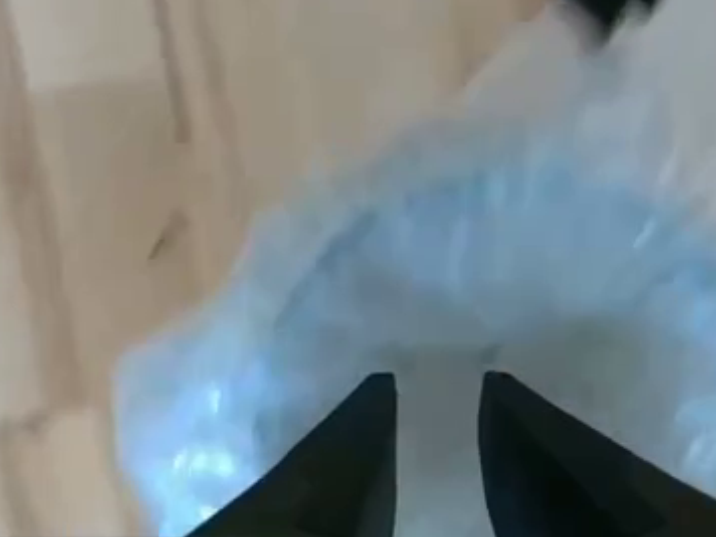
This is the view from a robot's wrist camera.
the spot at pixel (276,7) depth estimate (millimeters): 204
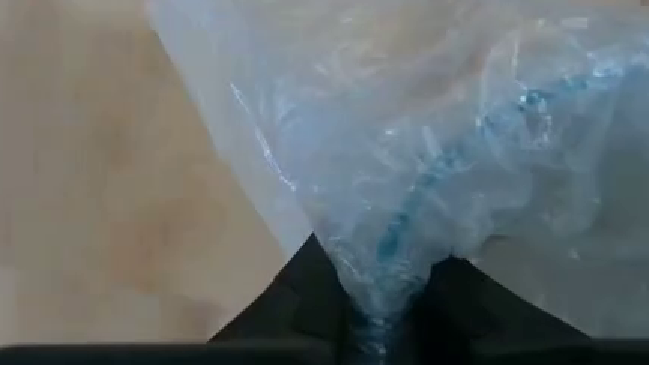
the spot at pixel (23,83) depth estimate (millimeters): 192
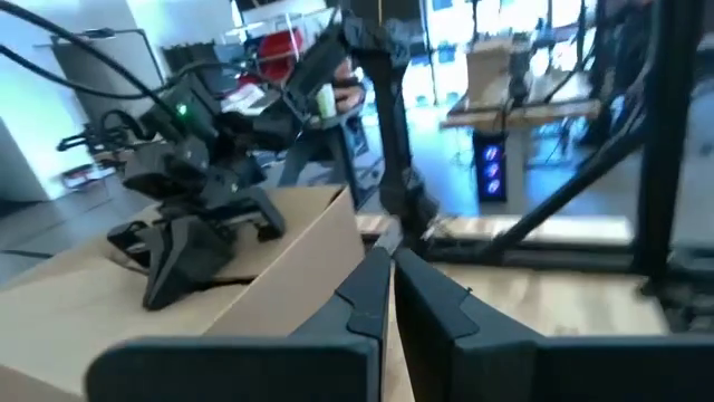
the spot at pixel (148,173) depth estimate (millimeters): 326
